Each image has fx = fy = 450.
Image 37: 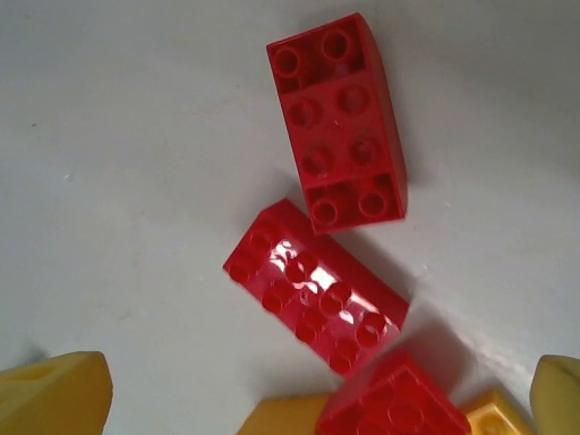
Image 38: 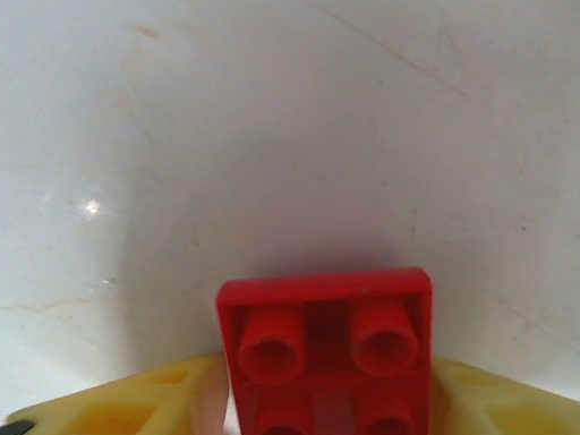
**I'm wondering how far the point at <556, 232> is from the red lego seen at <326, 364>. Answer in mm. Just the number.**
48

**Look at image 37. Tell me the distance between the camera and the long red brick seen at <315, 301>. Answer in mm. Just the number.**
156

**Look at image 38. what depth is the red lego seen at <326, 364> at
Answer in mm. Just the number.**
72

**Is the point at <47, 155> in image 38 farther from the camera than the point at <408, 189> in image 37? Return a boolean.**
False

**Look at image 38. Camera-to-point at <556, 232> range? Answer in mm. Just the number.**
79

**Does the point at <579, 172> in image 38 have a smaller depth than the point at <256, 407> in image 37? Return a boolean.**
True

